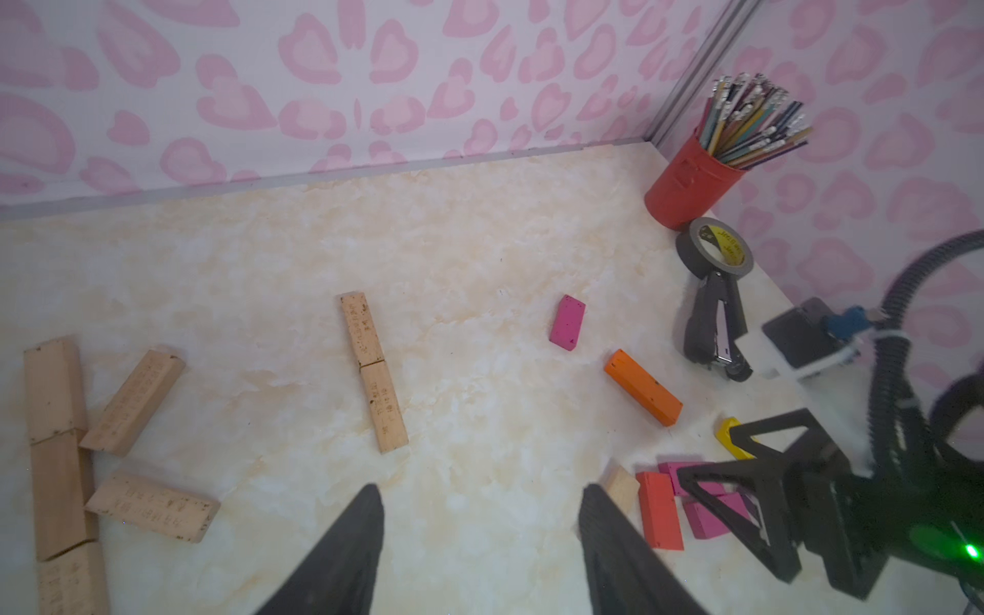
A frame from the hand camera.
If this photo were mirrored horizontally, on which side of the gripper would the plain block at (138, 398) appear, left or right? right
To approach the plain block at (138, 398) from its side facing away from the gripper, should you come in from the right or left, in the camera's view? left
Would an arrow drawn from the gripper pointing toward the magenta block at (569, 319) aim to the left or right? right
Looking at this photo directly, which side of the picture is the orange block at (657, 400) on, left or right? right
